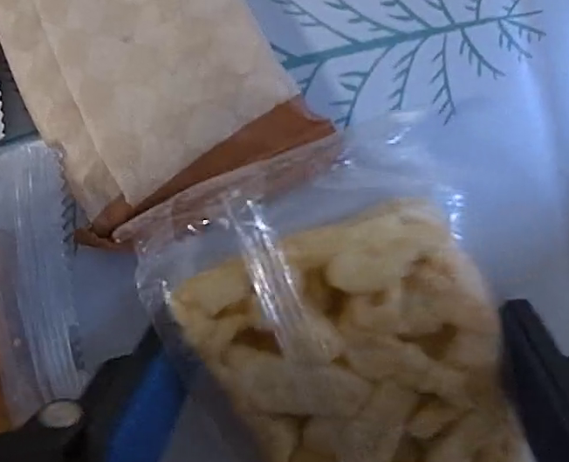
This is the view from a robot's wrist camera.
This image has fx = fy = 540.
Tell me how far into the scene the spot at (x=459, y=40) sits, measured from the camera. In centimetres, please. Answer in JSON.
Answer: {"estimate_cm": 10.9}
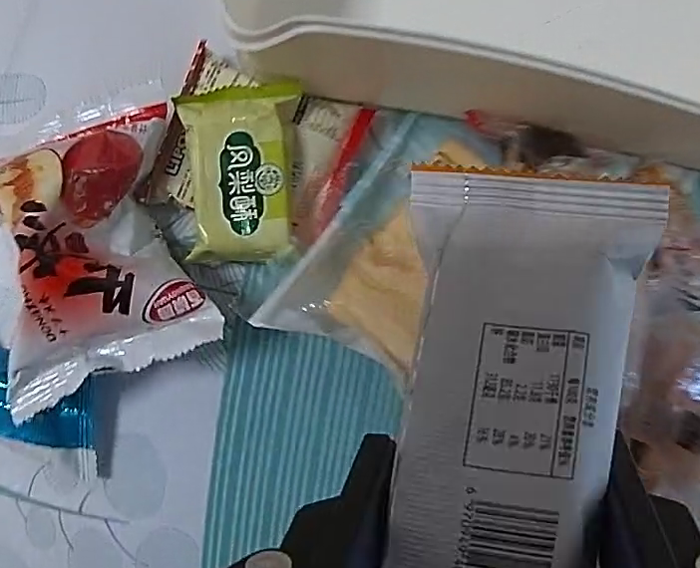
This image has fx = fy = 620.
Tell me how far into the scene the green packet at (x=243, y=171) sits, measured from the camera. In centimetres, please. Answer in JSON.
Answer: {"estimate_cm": 23.8}
